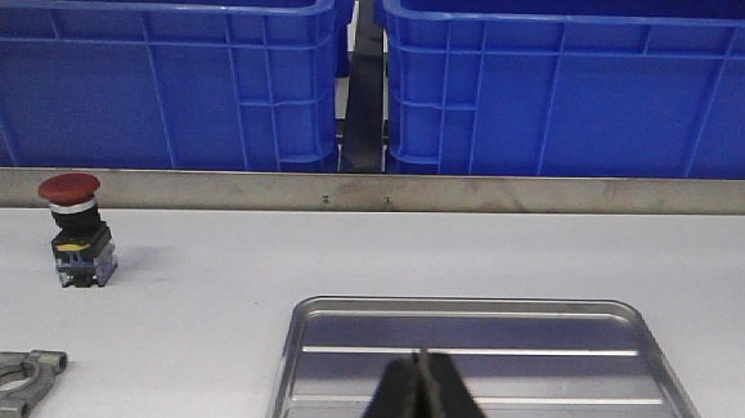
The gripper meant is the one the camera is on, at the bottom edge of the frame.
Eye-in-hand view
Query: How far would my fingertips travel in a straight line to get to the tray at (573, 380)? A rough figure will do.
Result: 292 mm
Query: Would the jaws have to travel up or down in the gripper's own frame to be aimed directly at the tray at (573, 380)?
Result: down
